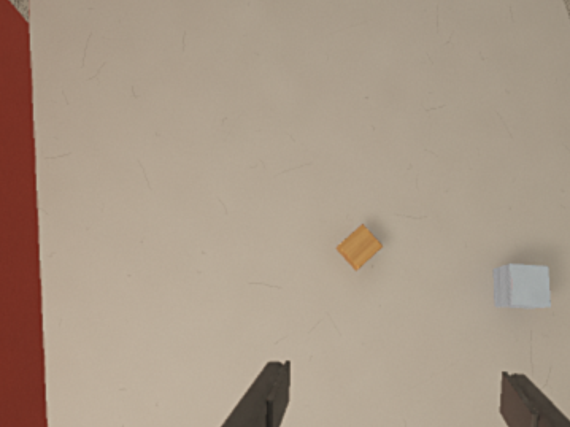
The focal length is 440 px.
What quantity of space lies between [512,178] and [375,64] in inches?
7.85

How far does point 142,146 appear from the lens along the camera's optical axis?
470 mm

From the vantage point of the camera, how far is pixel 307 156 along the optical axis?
1.527 feet

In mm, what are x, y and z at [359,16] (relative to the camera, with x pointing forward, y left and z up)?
(508, -90, 229)

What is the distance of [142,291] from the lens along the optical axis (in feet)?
1.43

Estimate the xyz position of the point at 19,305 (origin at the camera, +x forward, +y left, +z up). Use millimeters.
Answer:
(820, 430, -153)

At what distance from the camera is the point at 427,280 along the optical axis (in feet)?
1.41

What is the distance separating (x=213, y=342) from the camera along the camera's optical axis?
0.42 m

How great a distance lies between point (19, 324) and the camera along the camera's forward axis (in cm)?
81.0

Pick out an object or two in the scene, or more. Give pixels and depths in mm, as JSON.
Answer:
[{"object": "block", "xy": [359, 246], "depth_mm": 421}]

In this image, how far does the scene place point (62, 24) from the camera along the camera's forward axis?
19.90 inches

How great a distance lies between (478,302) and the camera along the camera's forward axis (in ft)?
1.39
